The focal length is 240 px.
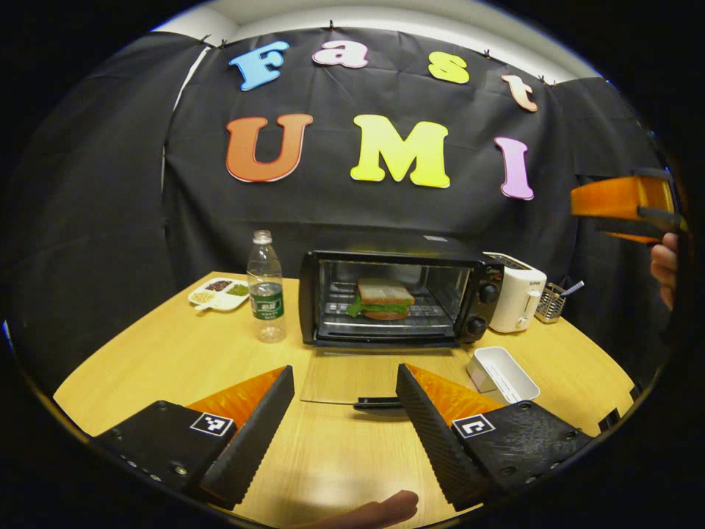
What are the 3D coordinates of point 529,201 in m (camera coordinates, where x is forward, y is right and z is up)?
(0.670, 0.665, 0.273)

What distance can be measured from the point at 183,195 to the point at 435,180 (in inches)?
35.01

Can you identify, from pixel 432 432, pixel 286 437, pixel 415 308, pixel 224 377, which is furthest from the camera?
pixel 415 308

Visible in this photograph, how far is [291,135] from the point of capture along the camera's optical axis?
65.0 centimetres

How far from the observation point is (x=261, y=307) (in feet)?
1.169

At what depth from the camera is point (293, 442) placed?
185 mm

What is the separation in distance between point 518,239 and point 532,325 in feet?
1.406

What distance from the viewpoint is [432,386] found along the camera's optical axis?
0.350 ft

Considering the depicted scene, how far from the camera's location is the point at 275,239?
72.9 centimetres

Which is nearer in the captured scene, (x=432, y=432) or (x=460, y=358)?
(x=432, y=432)

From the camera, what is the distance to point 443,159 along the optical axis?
0.679 meters

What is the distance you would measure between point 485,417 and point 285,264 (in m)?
0.744

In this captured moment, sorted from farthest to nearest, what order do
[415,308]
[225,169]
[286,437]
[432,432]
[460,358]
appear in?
[225,169], [415,308], [460,358], [286,437], [432,432]

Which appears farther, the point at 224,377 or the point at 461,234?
the point at 461,234

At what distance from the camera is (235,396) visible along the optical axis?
8.9 cm

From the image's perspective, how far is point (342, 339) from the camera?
37.7 cm

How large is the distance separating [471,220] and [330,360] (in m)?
0.658

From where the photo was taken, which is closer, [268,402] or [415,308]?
[268,402]

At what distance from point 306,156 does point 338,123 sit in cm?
17.0

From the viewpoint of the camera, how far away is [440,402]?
89 mm

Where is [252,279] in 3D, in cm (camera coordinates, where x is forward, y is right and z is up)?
(34.6, -15.7, -2.6)

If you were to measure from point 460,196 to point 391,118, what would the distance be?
38.4 cm

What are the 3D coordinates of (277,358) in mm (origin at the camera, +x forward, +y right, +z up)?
(344, -123, -176)
